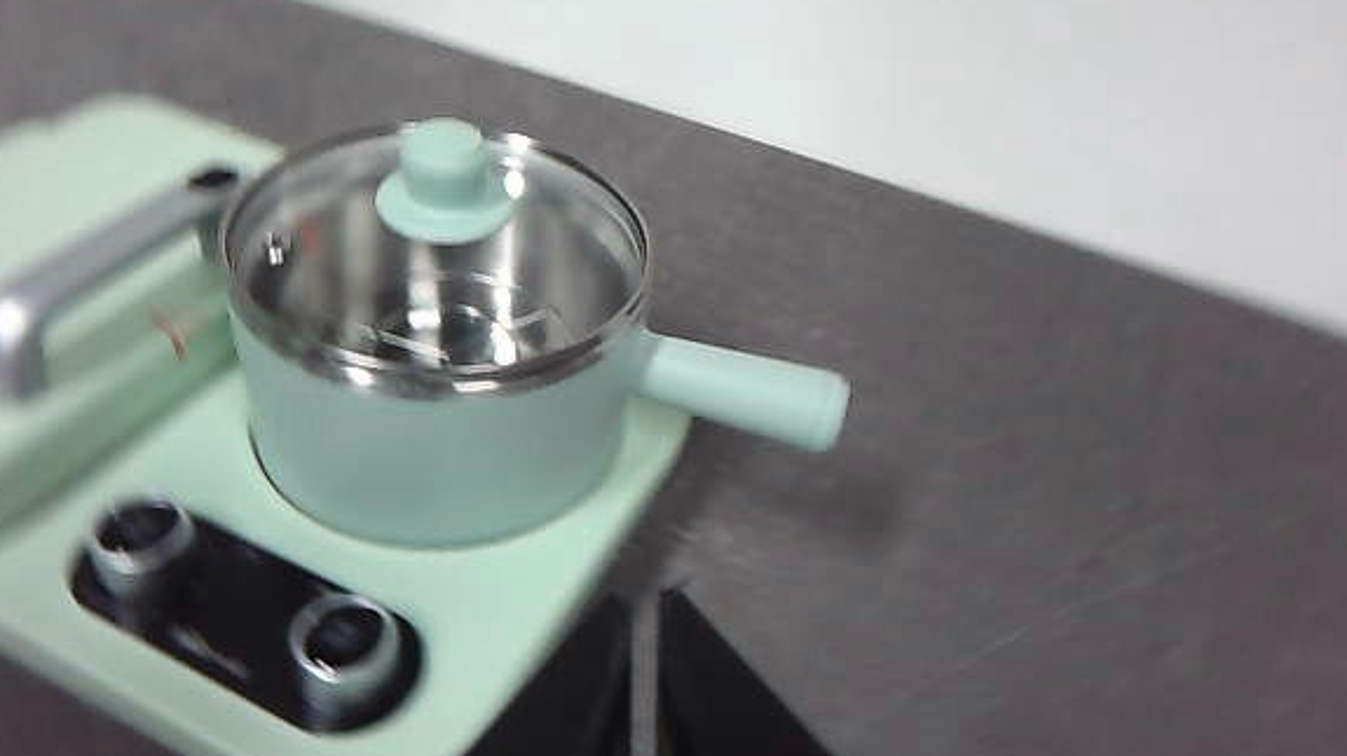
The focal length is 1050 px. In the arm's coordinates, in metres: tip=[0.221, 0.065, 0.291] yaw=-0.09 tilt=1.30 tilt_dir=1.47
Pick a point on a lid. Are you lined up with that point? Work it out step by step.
Lid: at (378, 260)
Where the gripper would land, going straight down: below the picture
Gap right in the picture ≈ -0.100 m
Gap up in the picture ≈ 0.297 m
Picture right, in the arm's axes = (cos(yaw), sin(yaw)) = (cos(-0.09), sin(-0.09)) = (0.996, -0.090)
Picture up, in the arm's axes = (-sin(yaw), cos(yaw)) = (0.090, 0.996)
Move = gap right * picture right + gap up * picture up = -0.100 * (0.996, -0.090) + 0.297 * (0.090, 0.996) = (-0.073, 0.305) m
Goal = tip + move = (0.221, 0.065) + (-0.073, 0.305) = (0.148, 0.370) m
Distance to move = sqrt((-0.073)^2 + 0.305^2) = 0.314 m
Lined up (within 0.02 m)? 0.314 >= 0.02, so no
